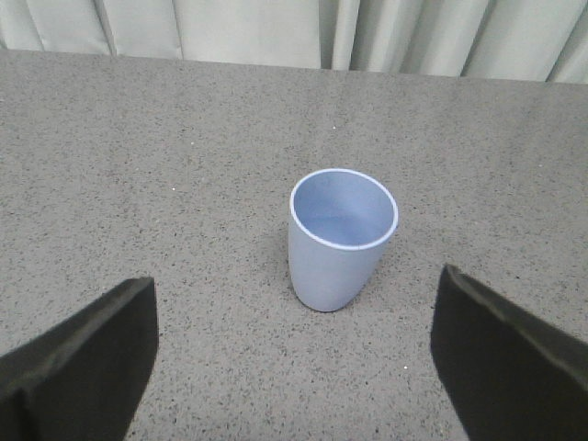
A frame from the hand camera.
Input: For a two-finger grasp, how wide is the cup?
Output: 0.072 m
Input: what length is the cup
Output: 0.110 m
